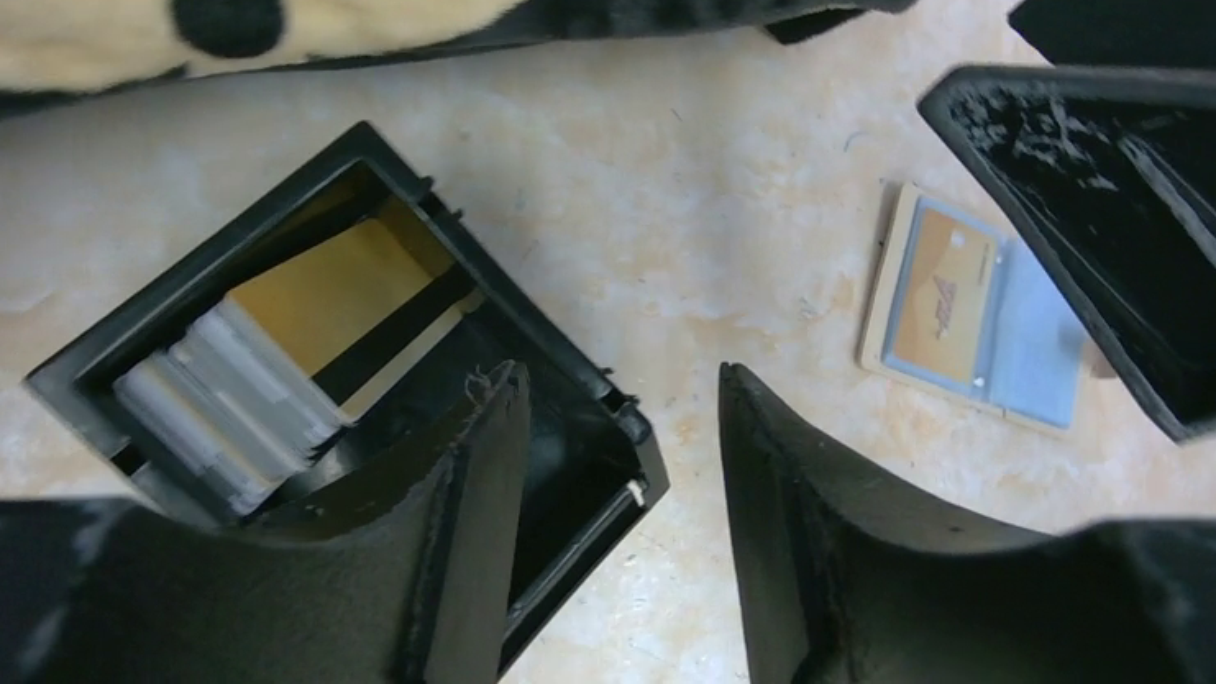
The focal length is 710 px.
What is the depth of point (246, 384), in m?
0.22
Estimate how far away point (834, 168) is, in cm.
38.0
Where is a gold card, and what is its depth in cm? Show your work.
Pixel: (946, 289)
Edge pixels: (928, 370), (961, 221)
Size in pixels = √((961 − 928)² + (370 − 221)²) = 153 px
Physical size ≈ 8.8 cm
Distance from the camera = focal length × physical size ÷ size in pixels = 710 × 8.8 ÷ 153 = 40.8 cm
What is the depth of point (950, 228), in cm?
39.6
